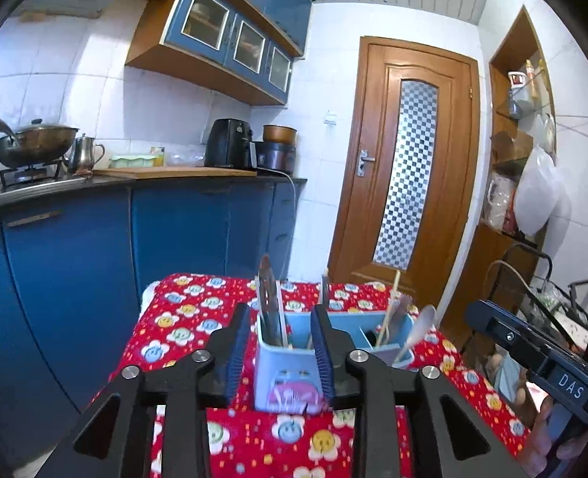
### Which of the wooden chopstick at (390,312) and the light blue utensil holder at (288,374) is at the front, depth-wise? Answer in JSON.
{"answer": "light blue utensil holder"}

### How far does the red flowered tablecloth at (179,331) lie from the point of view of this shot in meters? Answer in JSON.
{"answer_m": 0.318}

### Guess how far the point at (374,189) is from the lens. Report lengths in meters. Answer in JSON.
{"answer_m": 1.471}

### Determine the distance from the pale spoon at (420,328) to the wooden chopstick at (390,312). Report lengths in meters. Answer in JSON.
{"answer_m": 0.049}

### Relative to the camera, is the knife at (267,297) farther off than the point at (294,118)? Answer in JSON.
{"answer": false}

